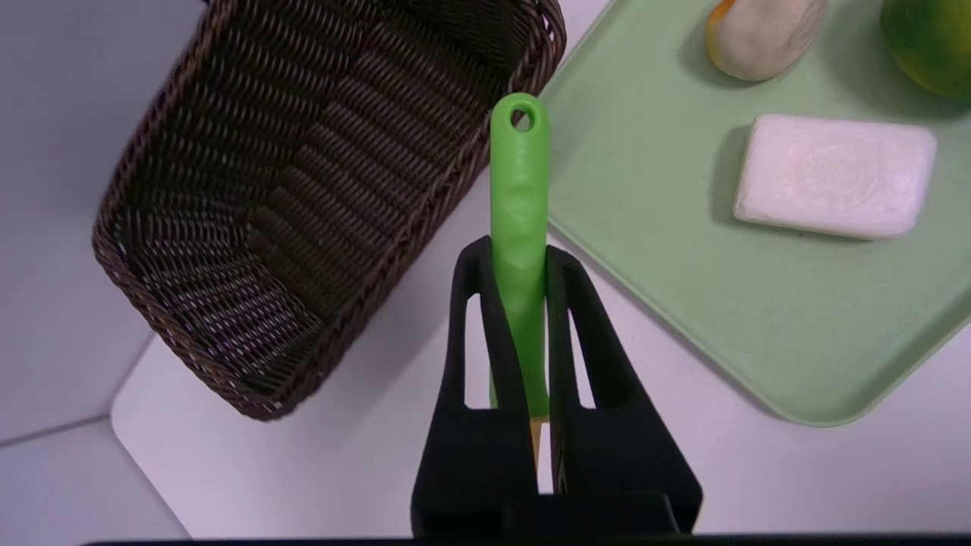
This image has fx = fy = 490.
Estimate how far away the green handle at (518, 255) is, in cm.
12.9
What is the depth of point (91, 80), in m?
0.278
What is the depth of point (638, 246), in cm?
31.8
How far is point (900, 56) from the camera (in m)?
0.246
